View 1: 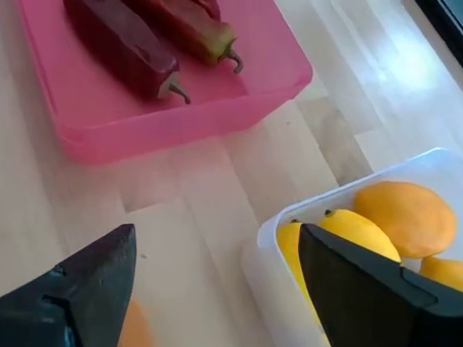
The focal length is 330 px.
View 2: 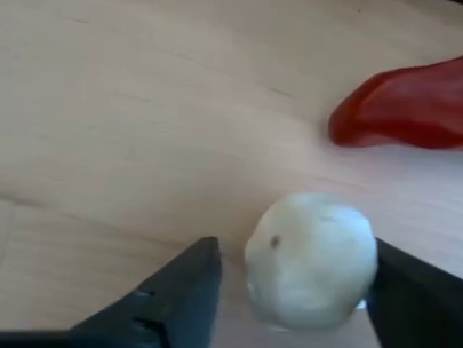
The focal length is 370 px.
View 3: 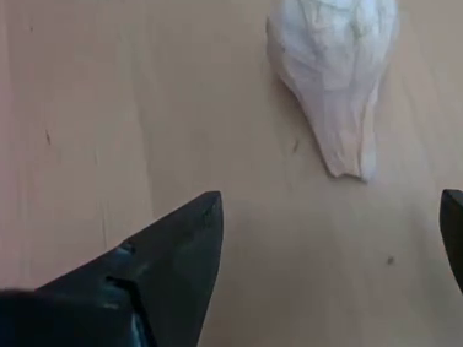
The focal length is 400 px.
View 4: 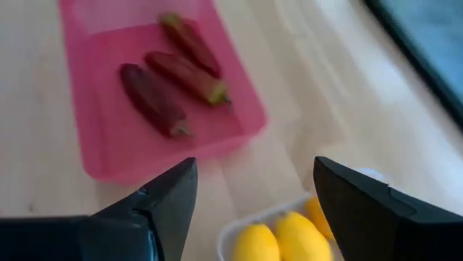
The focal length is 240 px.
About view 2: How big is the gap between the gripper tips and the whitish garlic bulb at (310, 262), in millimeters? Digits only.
24
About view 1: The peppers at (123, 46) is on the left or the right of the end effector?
left
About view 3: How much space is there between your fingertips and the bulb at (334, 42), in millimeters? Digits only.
46
